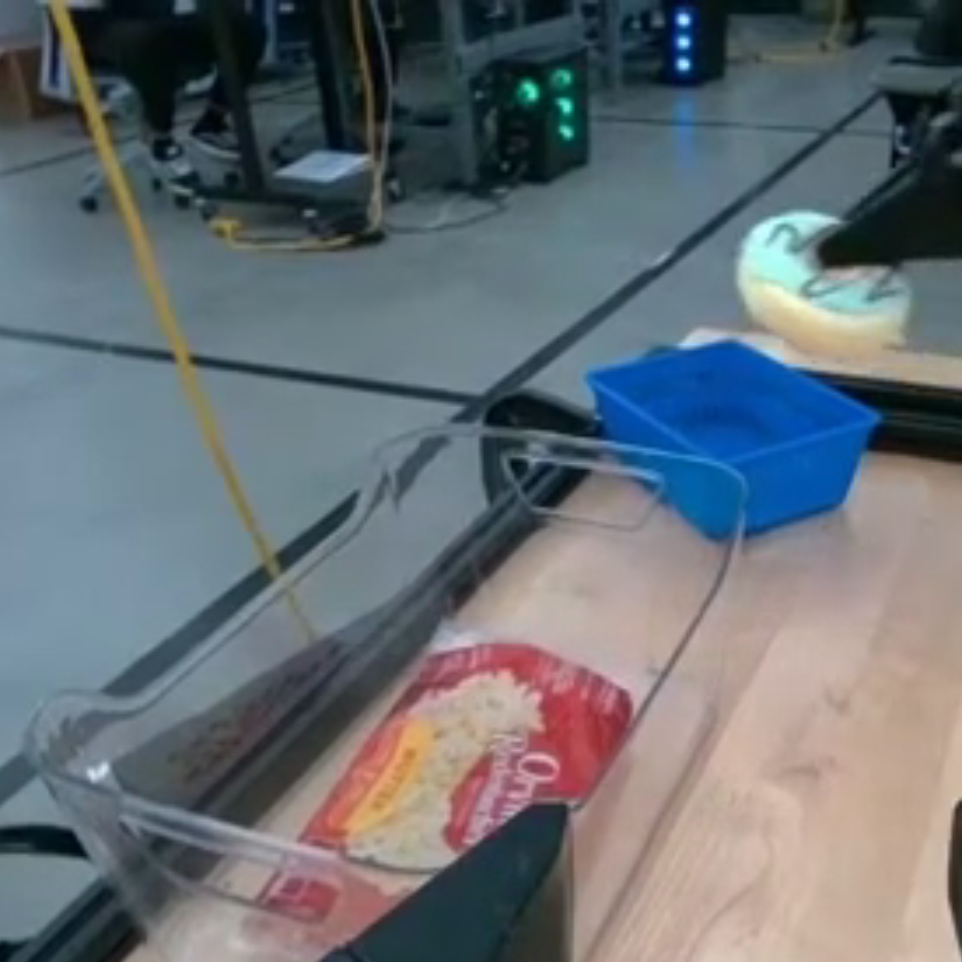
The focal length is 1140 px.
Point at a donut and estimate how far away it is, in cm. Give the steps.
Pixel: (834, 313)
Edge pixels: (750, 232), (886, 347)
Size in the image = sqrt((886 - 750)^2 + (347 - 232)^2) = 178 px
Real size ≈ 8.3 cm
Depth = focal length * real size / size in the image = 1140 * 8.3 / 178 = 53.2 cm
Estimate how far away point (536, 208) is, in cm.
434.6
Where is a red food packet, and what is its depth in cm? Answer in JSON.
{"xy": [498, 732], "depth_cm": 45.4}
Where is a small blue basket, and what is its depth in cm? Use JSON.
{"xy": [708, 400], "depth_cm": 72.2}
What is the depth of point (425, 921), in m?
0.078
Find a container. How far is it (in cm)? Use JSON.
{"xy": [508, 540], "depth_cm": 62.0}
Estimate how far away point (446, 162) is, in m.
4.561
